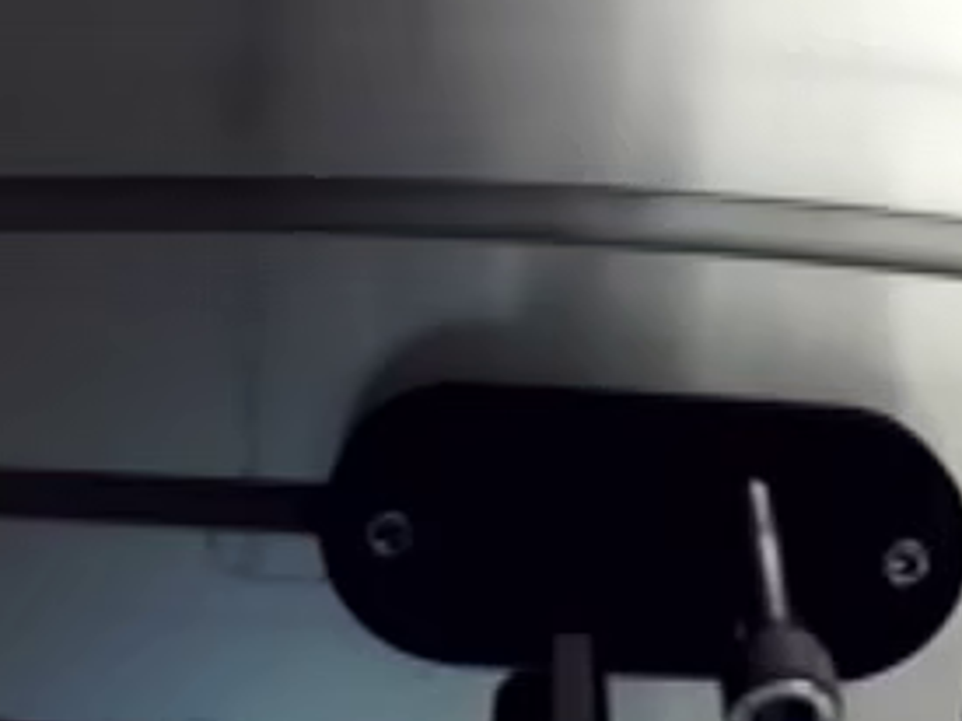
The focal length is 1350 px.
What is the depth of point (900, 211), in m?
0.20
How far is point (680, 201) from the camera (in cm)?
20.4
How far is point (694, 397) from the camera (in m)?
0.21
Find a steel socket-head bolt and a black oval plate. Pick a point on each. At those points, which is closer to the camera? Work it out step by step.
Steel socket-head bolt: pixel (771, 621), depth ~ 18.2 cm
Black oval plate: pixel (515, 526), depth ~ 20.6 cm
Compare the depths: 18.2 < 20.6
Closer: steel socket-head bolt
